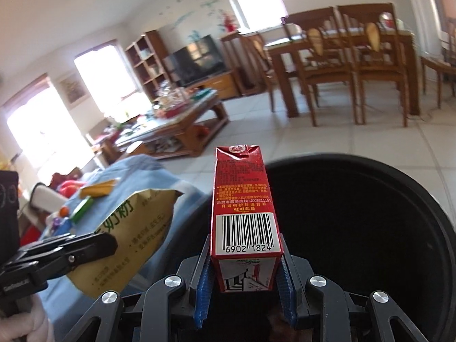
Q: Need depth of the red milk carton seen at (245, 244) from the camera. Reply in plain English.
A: Looking through the camera, the red milk carton seen at (245, 244) is about 9.4cm away.
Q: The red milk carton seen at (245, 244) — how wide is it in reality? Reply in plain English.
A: Measured across, the red milk carton seen at (245, 244) comes to 3.2cm.
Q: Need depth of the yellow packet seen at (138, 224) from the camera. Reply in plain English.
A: From where the picture was taken, the yellow packet seen at (138, 224) is about 17.1cm away.
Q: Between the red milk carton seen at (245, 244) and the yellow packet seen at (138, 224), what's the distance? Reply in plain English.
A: In the real scene, the red milk carton seen at (245, 244) and the yellow packet seen at (138, 224) are separated by 12.1cm, point to point.
